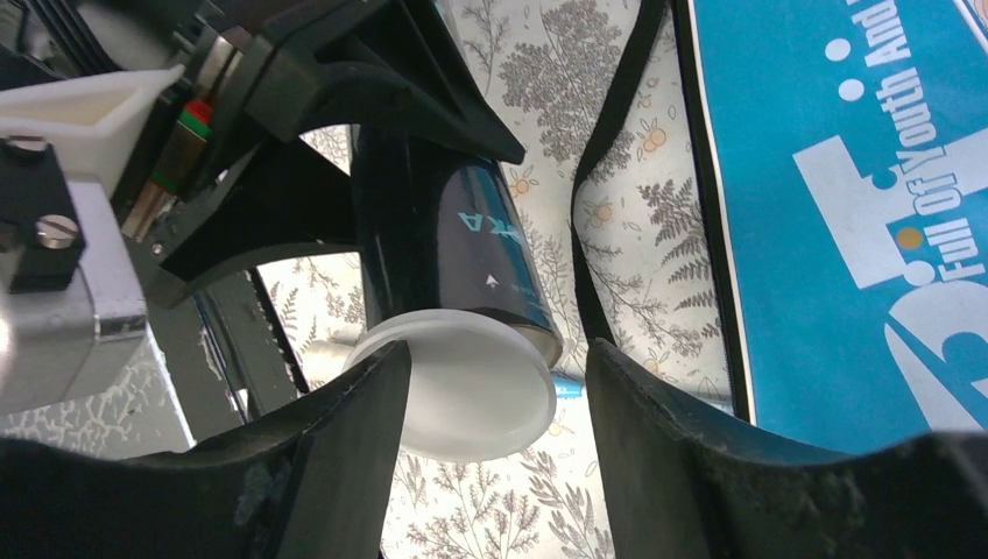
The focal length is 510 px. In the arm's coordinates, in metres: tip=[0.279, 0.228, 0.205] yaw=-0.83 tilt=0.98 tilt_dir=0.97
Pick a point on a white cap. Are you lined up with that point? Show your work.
White cap: pixel (481, 390)
Where the gripper would land if lowered vertically: (496, 347)
Gap right in the picture ≈ -0.009 m
Gap up in the picture ≈ -0.015 m
Picture right, in the arm's axes = (cos(yaw), sin(yaw)) = (cos(-0.83), sin(-0.83)) = (0.675, -0.738)
Picture up, in the arm's axes = (-sin(yaw), cos(yaw)) = (0.738, 0.675)
Move = gap right * picture right + gap up * picture up = -0.009 * (0.675, -0.738) + (-0.015) * (0.738, 0.675) = (-0.017, -0.003) m
Target = tip + move = (0.279, 0.228) + (-0.017, -0.003) = (0.262, 0.225) m
Distance to move = sqrt((-0.017)^2 + (-0.003)^2) = 0.017 m
Lined up (within 0.02 m)? 0.017 < 0.02, so yes
